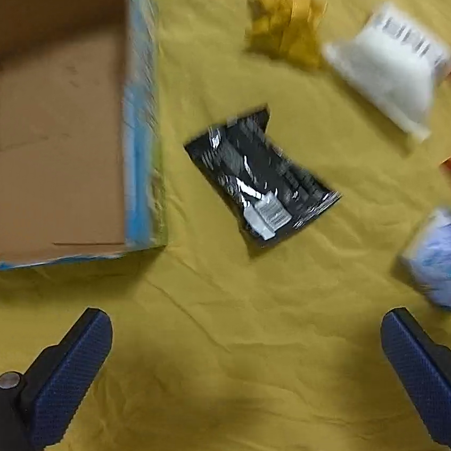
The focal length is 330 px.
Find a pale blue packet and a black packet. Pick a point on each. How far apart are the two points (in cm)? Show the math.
Pale blue packet: at (448, 268), depth: about 25.3 cm
Black packet: at (262, 177), depth: about 26.8 cm
Difference across the image: about 18.8 cm
Depth difference = 26.8 - 25.3 = 1.5 cm
Distance = sqrt(difference across the image^2 + depth difference^2) = sqrt(18.8^2 + 1.5^2) = 18.9 cm
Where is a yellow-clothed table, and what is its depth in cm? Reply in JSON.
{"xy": [243, 331], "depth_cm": 26.6}
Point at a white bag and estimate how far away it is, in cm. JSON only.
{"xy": [393, 65], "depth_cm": 26.4}
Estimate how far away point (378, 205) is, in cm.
27.4
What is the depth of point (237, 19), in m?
0.287
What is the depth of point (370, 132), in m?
0.282
